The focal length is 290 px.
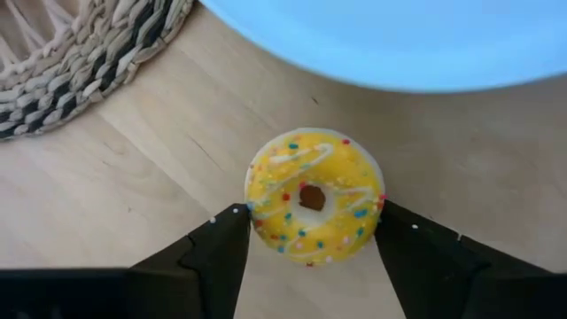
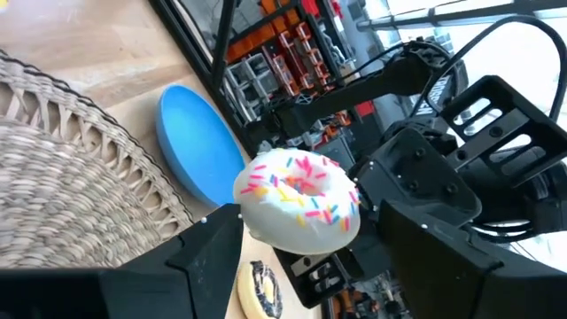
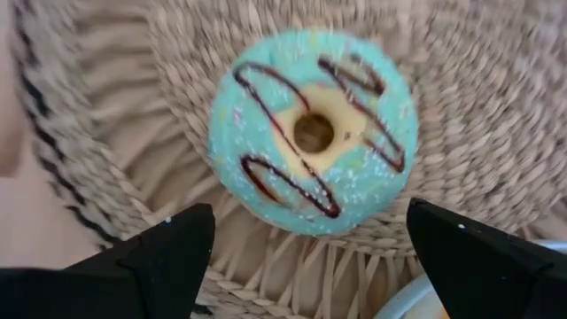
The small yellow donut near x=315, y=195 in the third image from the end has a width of 4.5cm.
